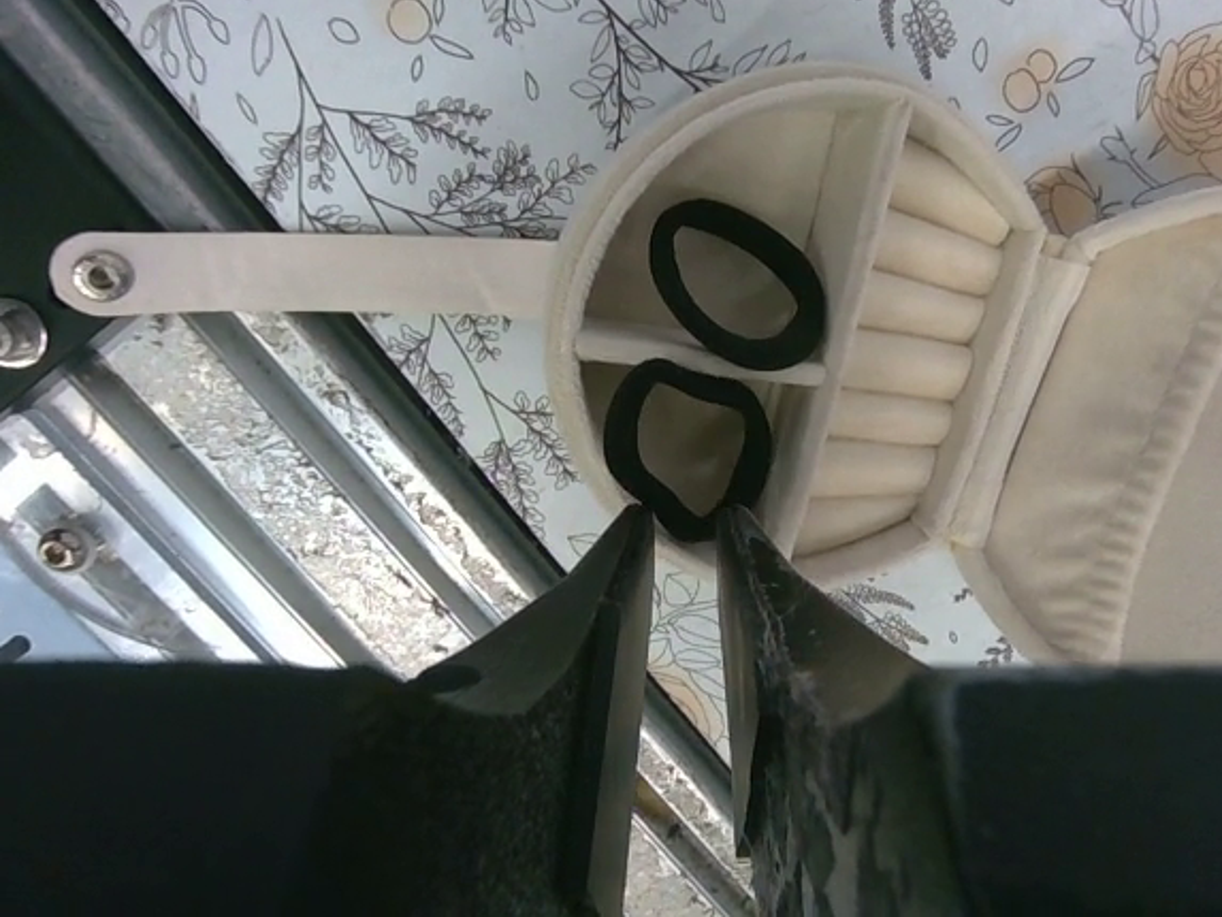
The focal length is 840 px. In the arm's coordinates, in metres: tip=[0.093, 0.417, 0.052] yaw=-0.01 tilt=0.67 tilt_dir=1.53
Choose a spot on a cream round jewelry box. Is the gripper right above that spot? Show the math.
Cream round jewelry box: pixel (1116, 414)
Spot straight below the gripper: (685, 509)
Offset right in the picture ≈ 0.084 m
Offset up in the picture ≈ 0.016 m
Picture right, in the arm's axes = (cos(yaw), sin(yaw)) = (cos(-0.01), sin(-0.01)) = (1.000, -0.010)
Picture up, in the arm's axes = (-sin(yaw), cos(yaw)) = (0.010, 1.000)
Move = offset right * picture right + offset up * picture up = 0.084 * (1.000, -0.010) + 0.016 * (0.010, 1.000) = (0.084, 0.015) m
Goal = tip + move = (0.093, 0.417) + (0.084, 0.015) = (0.177, 0.432) m
Length of the move = sqrt(0.084^2 + 0.015^2) = 0.085 m
Lined up (within 0.02 m)? 0.085 >= 0.02, so no
